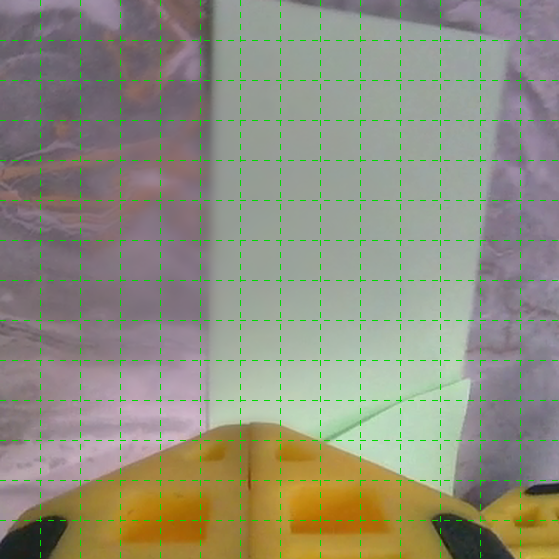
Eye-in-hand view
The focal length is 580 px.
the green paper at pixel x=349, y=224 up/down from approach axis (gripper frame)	0.5 inches up
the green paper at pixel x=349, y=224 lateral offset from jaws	1.0 inches to the right
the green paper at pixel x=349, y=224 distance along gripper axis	2.5 inches
